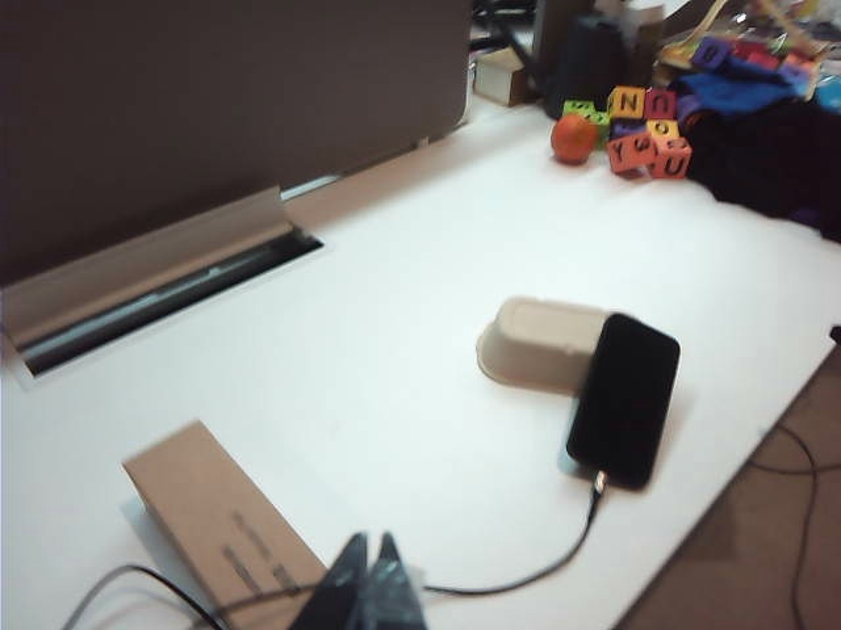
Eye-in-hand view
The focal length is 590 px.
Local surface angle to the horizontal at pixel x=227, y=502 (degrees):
1
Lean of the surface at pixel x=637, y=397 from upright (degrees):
62
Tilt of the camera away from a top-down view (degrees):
50
